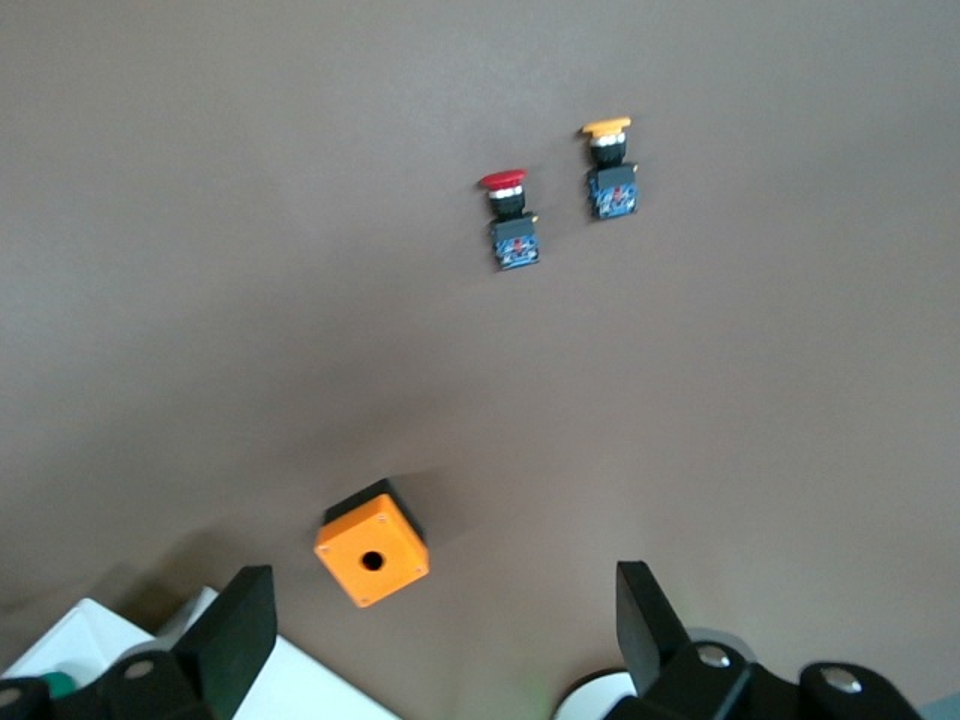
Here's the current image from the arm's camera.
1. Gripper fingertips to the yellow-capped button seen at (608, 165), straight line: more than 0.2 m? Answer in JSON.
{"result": true}
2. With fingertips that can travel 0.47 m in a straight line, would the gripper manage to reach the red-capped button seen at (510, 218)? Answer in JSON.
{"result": true}
